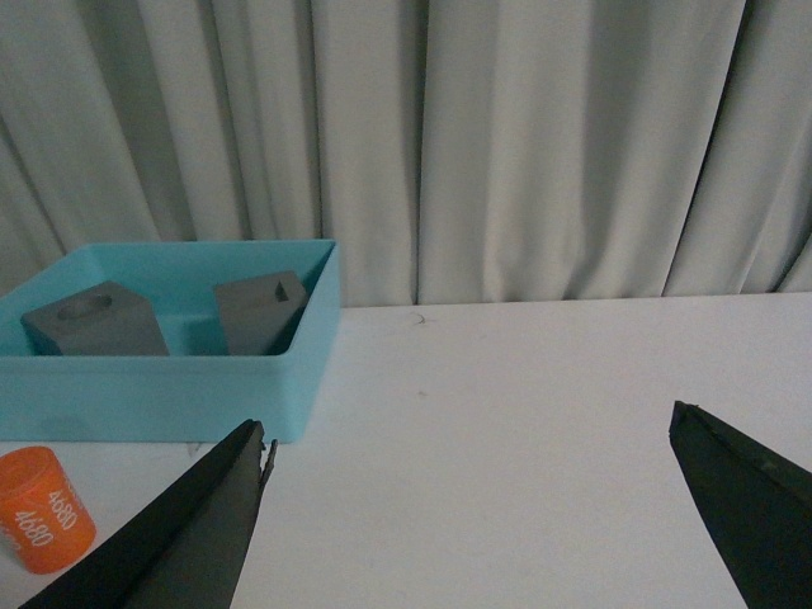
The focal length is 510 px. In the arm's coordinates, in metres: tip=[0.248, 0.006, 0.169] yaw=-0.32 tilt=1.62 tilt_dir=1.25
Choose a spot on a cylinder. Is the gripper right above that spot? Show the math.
Cylinder: pixel (41, 509)
Where the gripper would land: below the image
Error right in the image ≈ -0.254 m
Error up in the image ≈ 0.151 m
Image right, in the arm's axes = (cos(yaw), sin(yaw)) = (cos(-0.32), sin(-0.32)) = (0.949, -0.315)
Image up, in the arm's axes = (-sin(yaw), cos(yaw)) = (0.315, 0.949)
Move = error right × image right + error up × image up = -0.254 × (0.949, -0.315) + 0.151 × (0.315, 0.949) = (-0.193, 0.223) m
New position = tip + move = (0.248, 0.006) + (-0.193, 0.223) = (0.055, 0.229) m
Length of the move = √((-0.193)² + 0.223²) = 0.295 m
Lined up (within 0.02 m)? 0.295 ≥ 0.02, so no
